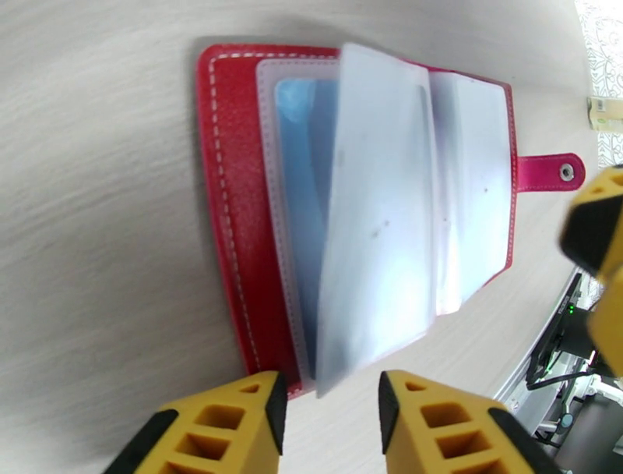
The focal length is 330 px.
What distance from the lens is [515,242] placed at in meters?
0.185

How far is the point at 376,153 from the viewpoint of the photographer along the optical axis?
89 millimetres

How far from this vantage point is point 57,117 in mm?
49

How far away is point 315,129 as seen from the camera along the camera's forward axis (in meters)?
0.081

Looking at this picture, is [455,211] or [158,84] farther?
[455,211]

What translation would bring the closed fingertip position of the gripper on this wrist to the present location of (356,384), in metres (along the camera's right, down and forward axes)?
(0.011, 0.010, 0.027)

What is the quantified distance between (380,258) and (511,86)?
0.154 m

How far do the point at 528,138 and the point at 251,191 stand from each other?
0.197 m

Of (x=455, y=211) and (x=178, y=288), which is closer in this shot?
(x=178, y=288)

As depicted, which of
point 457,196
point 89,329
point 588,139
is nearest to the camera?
point 89,329

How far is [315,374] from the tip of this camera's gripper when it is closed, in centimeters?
0.8

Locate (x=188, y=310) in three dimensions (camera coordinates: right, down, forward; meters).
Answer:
(-0.033, 0.019, 0.076)

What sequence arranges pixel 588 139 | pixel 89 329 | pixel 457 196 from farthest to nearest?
pixel 588 139
pixel 457 196
pixel 89 329

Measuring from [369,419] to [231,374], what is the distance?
7.6 centimetres

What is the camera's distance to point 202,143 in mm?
68

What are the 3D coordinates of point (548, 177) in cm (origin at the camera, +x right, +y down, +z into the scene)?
(12.3, -3.0, 14.2)

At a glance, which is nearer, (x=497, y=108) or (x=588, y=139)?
(x=497, y=108)

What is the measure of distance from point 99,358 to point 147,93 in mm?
65

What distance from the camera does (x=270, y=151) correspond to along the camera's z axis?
76 millimetres

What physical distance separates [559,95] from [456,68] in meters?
0.224

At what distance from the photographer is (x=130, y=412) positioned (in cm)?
6.8

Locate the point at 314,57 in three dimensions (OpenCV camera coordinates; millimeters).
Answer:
(-2, -47, 79)

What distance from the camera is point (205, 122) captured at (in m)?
0.067

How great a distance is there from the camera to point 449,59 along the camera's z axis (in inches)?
4.71

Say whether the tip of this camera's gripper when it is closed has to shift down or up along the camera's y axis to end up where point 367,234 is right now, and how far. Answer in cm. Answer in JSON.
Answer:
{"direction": "up", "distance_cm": 4.8}

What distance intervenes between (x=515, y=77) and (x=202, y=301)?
21.1 centimetres

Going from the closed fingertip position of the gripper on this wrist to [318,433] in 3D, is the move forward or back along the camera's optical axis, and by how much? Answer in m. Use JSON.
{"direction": "forward", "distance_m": 0.020}
